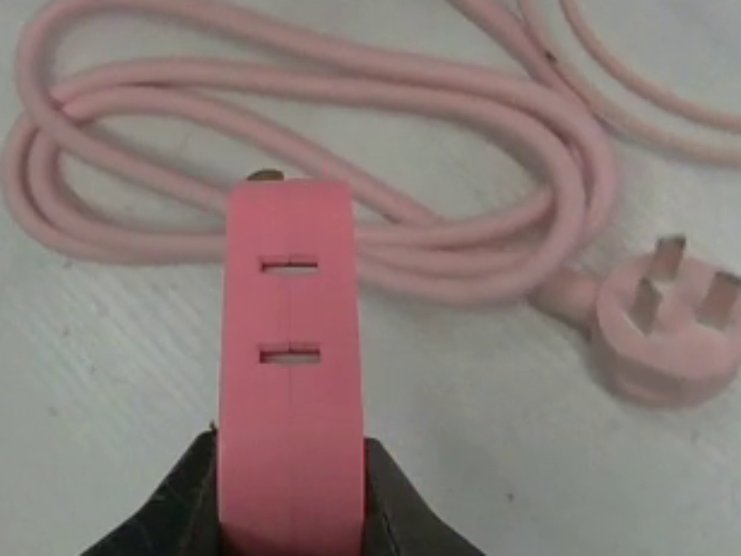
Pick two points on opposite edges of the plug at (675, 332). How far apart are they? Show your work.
Real span ≈ 3.7 cm
Edge pixels: (602, 281), (733, 374)
Span in pixels = √((733 − 602)² + (374 − 281)²) = 161 px
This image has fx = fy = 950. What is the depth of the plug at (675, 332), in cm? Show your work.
Distance from the camera = focal length × real span / span in pixels = 950 × 3.7 / 161 = 21.8 cm
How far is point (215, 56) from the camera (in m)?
0.271
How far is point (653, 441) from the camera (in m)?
0.244
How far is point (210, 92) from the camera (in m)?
0.272
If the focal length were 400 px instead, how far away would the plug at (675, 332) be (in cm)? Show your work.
Distance from the camera = focal length × real span / span in pixels = 400 × 3.7 / 161 = 9.2 cm
